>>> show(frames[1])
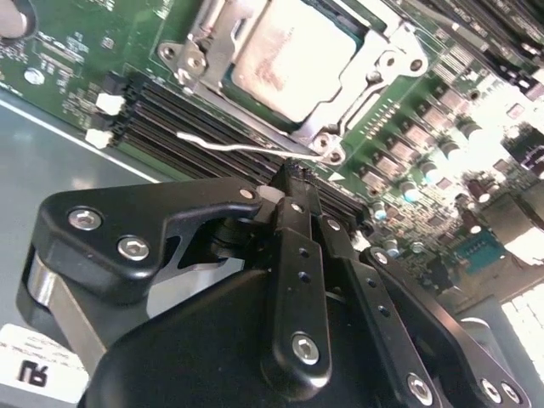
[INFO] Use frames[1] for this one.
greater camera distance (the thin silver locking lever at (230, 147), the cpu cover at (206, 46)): The thin silver locking lever.
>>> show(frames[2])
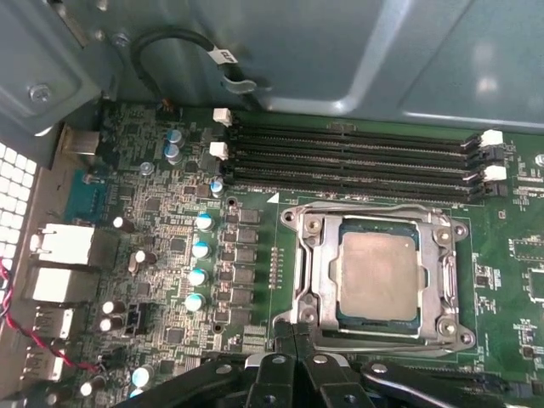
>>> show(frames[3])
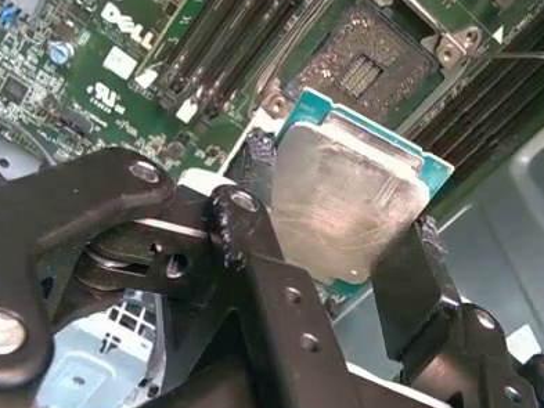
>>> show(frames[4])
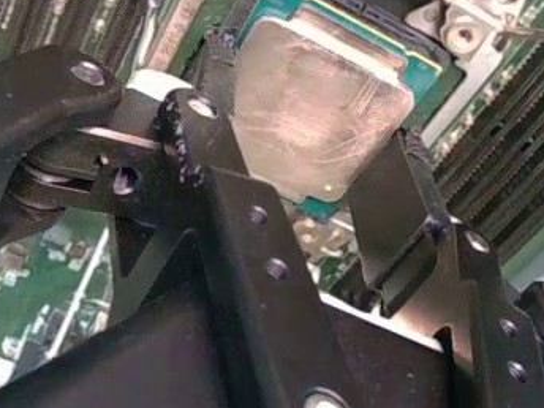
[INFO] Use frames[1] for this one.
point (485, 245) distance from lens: 0.196 meters.
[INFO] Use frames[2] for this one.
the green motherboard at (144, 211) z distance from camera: 0.184 meters.
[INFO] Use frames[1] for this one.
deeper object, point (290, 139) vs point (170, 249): Point (290, 139).
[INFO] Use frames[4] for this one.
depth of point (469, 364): 0.087 meters.
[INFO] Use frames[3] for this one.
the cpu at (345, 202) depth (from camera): 0.144 meters.
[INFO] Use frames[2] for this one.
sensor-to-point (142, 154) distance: 0.192 meters.
